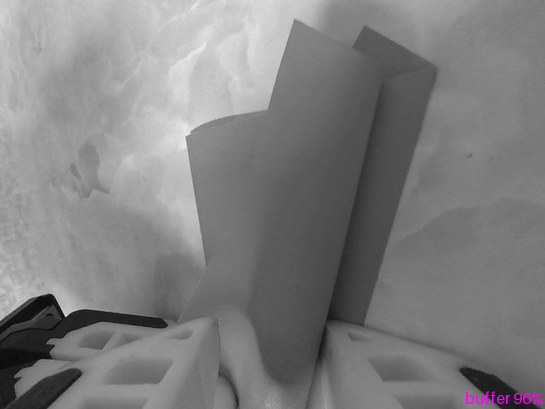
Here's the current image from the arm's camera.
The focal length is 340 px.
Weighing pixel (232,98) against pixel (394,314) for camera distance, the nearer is pixel (394,314).
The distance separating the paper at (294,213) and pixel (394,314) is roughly 3 centimetres.
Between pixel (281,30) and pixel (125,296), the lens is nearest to pixel (281,30).
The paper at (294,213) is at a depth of 7 centimetres.
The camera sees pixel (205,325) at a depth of 8 centimetres.
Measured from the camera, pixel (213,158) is 11 centimetres away.
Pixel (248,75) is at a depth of 9 centimetres.
